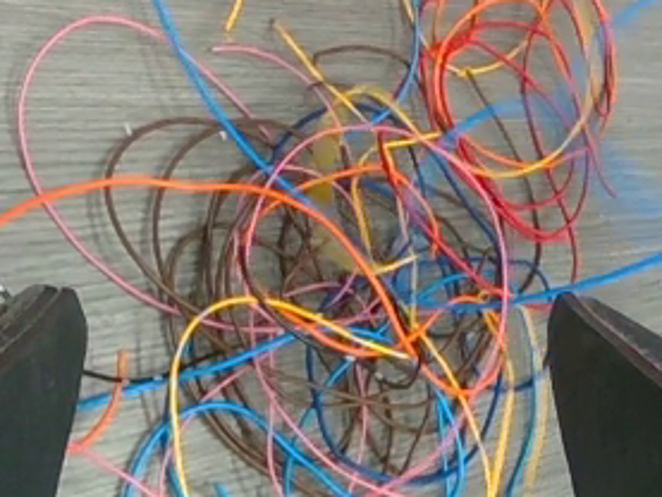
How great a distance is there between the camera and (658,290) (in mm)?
453

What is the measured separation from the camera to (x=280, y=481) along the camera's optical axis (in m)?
0.301

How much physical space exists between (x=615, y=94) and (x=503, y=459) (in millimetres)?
198

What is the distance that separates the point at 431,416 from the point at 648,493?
24.3 centimetres

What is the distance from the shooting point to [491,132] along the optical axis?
0.395 m

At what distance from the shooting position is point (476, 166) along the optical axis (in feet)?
1.257

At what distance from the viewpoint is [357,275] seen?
0.323 m

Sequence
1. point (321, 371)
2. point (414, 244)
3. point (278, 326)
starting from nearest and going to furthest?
point (278, 326), point (321, 371), point (414, 244)

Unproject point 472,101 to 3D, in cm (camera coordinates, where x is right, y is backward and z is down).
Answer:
(5.9, -39.1, -6.2)

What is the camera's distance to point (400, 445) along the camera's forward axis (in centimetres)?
33.4

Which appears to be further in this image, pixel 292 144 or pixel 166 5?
pixel 292 144

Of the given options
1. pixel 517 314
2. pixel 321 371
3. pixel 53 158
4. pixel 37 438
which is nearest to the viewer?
pixel 37 438

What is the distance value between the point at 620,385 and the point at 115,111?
8.24 inches

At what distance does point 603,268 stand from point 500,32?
4.62 inches

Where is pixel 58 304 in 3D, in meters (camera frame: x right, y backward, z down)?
(-0.040, -0.139, 0.008)

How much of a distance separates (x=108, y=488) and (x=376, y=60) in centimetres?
18.7

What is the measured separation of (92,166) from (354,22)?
0.419ft

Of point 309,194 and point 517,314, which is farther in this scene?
point 517,314

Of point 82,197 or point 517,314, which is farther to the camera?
point 517,314

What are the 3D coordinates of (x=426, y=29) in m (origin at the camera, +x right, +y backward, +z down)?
(0.039, -0.381, -0.090)

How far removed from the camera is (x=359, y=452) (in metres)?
0.318

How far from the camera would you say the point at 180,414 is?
0.277 metres

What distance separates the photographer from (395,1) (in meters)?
0.373
